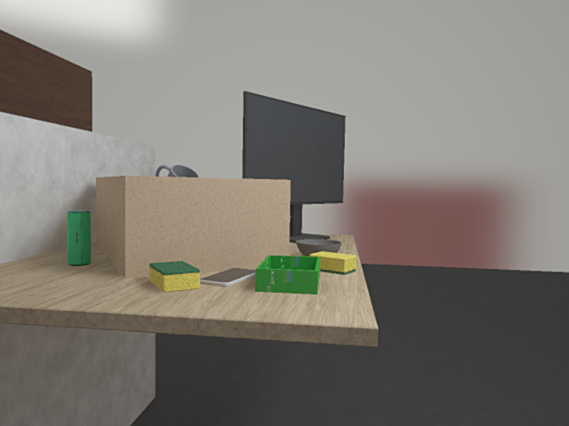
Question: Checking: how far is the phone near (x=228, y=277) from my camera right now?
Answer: 938 mm

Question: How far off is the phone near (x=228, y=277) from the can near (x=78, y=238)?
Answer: 405 mm

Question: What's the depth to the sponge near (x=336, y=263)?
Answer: 1034 mm

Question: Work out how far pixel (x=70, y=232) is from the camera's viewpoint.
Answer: 1061 mm

